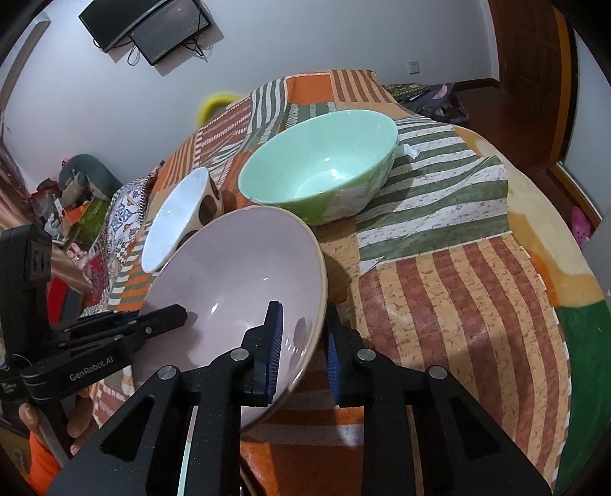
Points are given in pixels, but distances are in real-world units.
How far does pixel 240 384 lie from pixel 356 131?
0.721 feet

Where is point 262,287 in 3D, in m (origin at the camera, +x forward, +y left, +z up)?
(0.170, 0.026, -0.024)

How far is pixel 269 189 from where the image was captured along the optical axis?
0.722 feet

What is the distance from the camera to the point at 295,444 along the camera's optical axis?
0.318 feet

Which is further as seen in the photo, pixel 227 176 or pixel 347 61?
pixel 347 61

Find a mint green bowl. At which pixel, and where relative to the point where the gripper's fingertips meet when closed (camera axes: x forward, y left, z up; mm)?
(321, 168), offset (106, -22, 126)

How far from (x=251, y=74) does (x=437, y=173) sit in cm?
132.9

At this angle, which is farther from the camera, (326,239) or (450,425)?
(326,239)

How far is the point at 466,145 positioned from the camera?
17.1cm

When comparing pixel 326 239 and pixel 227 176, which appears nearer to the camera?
pixel 326 239

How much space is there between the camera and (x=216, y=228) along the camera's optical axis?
0.181m

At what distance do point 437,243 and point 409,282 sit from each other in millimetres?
31

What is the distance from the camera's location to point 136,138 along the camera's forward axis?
1.125m

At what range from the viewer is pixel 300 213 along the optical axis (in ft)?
0.522

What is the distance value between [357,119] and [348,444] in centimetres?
25.2

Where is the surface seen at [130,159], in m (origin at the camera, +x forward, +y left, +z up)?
(1.219, 1.157, 0.648)

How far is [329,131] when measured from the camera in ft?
0.723

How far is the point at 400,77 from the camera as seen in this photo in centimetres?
112.0
